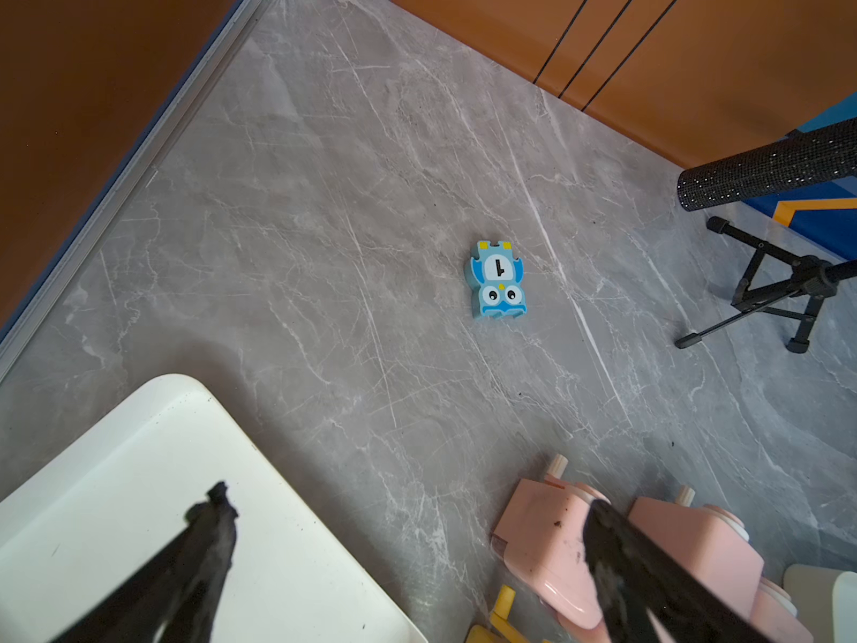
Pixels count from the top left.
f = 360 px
Tell me how wide the blue owl block is. Answer in centimetres. Use a full sentence.
Answer: The blue owl block is approximately 5.4 cm in width.
Distance of the blue owl block from the lens? Answer in centimetres. Use a full sentence.
Answer: The picture puts the blue owl block at a depth of 34.1 cm.
